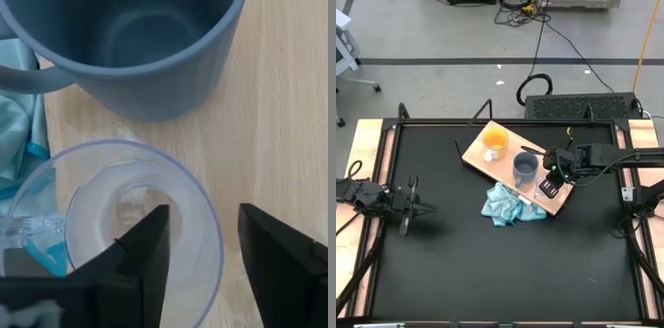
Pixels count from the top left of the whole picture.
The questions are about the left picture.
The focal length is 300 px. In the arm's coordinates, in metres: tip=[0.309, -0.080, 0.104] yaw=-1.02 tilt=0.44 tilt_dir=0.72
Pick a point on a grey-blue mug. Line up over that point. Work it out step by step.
Grey-blue mug: at (125, 50)
Spot straight below the gripper: (202, 204)
Error right in the image ≈ -0.046 m
Error up in the image ≈ 0.093 m
Image right, in the arm's axes = (cos(yaw), sin(yaw)) = (cos(-1.02), sin(-1.02)) = (0.523, -0.852)
Image up, in the arm's axes = (-sin(yaw), cos(yaw)) = (0.852, 0.523)
Move = error right * image right + error up * image up = -0.046 * (0.523, -0.852) + 0.093 * (0.852, 0.523) = (0.055, 0.088) m
Goal = tip + move = (0.309, -0.080) + (0.055, 0.088) = (0.364, 0.008) m
Distance to move = sqrt(0.055^2 + 0.088^2) = 0.104 m
Lined up to begin with (within 0.02 m)? 0.104 >= 0.02, so no
